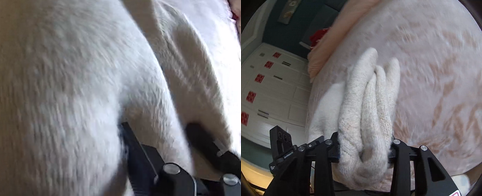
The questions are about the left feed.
The cream knit sweater @ [50, 69] lies at roughly eight centimetres from the camera.
The surface at [112, 120] lies at roughly ten centimetres from the camera.
The surface at [0, 182] lies at roughly seven centimetres from the camera.
The surface at [143, 84] lies at roughly twelve centimetres from the camera.
The surface at [106, 152] lies at roughly nine centimetres from the camera.
The surface at [59, 177] lies at roughly eight centimetres from the camera.
Looking through the camera, the surface at [236, 21] is about one hundred sixty centimetres away.
